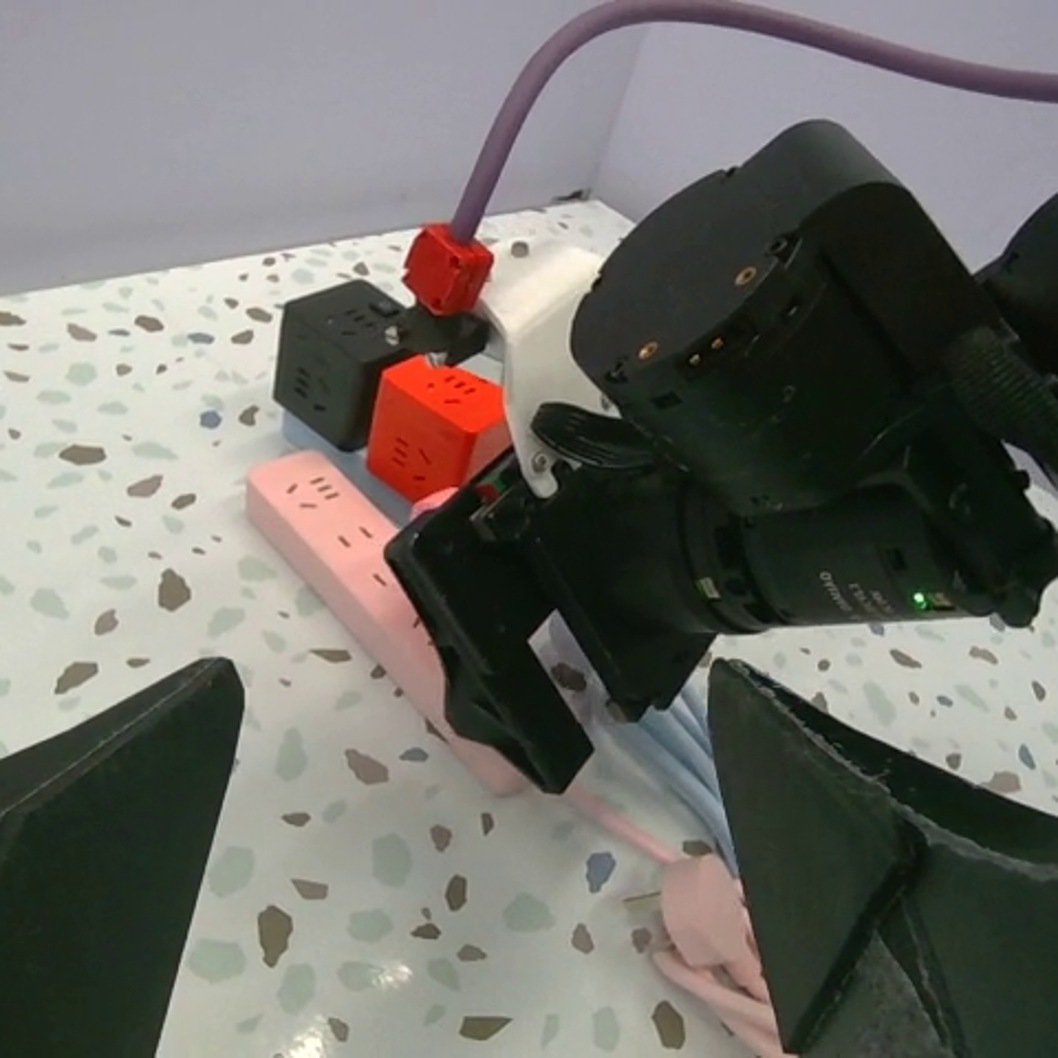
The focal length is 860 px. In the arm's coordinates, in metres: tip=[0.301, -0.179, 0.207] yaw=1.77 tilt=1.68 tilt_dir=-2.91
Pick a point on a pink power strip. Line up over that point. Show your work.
Pink power strip: at (307, 508)
Going straight down, the gripper lands at: (342, 1056)
Gap right in the image ≈ -0.053 m
Gap up in the image ≈ 0.223 m
Image right, in the arm's axes = (cos(yaw), sin(yaw)) = (cos(1.77), sin(1.77)) = (-0.198, 0.980)
Image up, in the arm's axes = (-sin(yaw), cos(yaw)) = (-0.980, -0.198)
Move = gap right · image right + gap up · image up = -0.053 · (-0.198, 0.980) + 0.223 · (-0.980, -0.198) = (-0.208, -0.096) m
New position = tip + move = (0.301, -0.179) + (-0.208, -0.096) = (0.093, -0.275) m
Distance to move = √((-0.208)² + (-0.096)²) = 0.229 m
Lined up already (within 0.02 m)? 0.229 ≥ 0.02, so no
